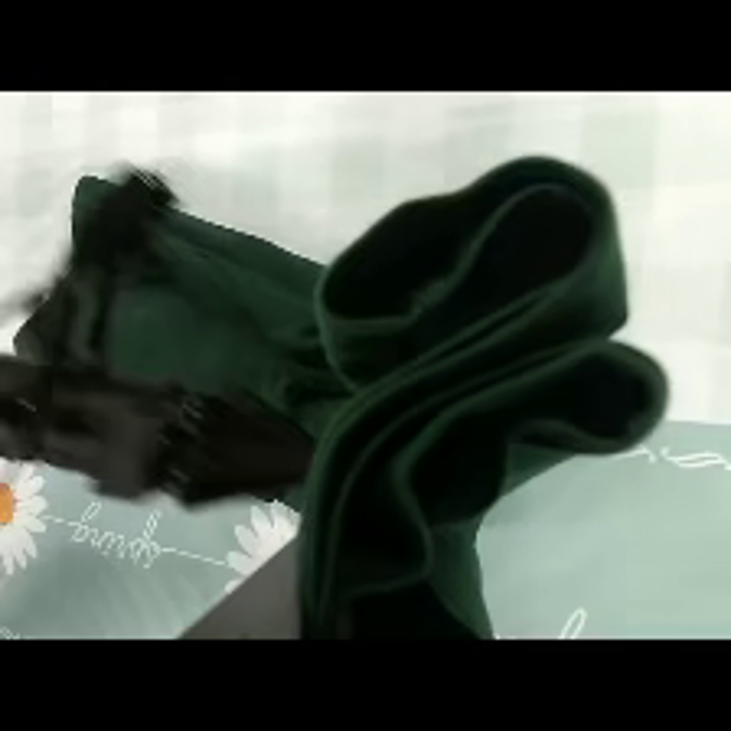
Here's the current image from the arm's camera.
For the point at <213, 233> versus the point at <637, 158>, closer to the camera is the point at <637, 158>.
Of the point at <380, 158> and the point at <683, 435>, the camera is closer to the point at <683, 435>.
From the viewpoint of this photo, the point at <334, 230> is 19.3 inches away.
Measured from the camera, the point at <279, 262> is 19.6 inches away.
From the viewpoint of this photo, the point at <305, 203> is 19.7 inches away.
